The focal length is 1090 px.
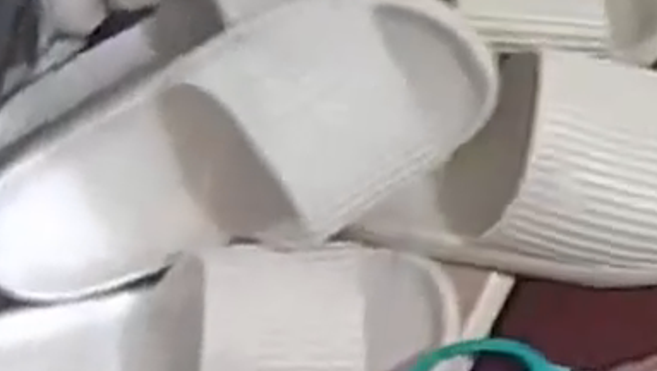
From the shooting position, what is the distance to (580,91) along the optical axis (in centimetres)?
53.5

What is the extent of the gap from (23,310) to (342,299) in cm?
16.0

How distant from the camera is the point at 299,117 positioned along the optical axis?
0.51 m

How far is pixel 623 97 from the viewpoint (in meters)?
0.54

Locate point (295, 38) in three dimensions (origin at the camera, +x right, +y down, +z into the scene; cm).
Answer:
(-1.5, -6.9, 51.7)

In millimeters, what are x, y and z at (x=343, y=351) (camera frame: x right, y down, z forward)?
(8, 79, 536)

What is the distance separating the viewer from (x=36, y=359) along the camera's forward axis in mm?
571

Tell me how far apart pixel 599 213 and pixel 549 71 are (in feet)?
0.25

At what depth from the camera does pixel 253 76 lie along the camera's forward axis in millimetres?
511

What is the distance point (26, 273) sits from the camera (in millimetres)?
559

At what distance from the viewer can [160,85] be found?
534 mm

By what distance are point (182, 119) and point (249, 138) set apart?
34 mm

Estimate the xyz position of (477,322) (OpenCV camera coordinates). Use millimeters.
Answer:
(78, 72, 574)

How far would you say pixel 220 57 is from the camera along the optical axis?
20.28 inches

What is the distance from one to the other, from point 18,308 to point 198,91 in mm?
155

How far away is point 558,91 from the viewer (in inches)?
20.90

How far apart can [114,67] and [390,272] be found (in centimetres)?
18.3

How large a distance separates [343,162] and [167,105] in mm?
86
